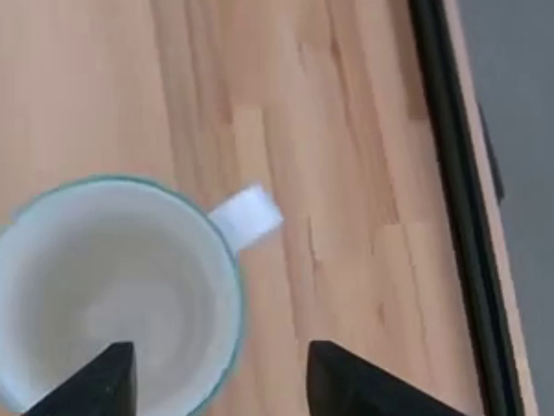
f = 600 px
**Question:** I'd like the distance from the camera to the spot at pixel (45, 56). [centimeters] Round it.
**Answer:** approximately 45 centimetres

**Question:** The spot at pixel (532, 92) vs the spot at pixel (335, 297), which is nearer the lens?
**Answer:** the spot at pixel (335, 297)

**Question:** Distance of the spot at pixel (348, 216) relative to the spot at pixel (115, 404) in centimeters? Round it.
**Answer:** approximately 41 centimetres

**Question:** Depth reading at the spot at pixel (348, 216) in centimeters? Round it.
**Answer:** approximately 48 centimetres

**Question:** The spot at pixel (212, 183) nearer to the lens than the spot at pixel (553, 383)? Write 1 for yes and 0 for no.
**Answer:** 1

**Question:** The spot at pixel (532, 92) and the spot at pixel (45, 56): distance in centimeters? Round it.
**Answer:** approximately 138 centimetres

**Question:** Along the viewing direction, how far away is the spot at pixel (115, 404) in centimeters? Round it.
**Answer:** approximately 8 centimetres

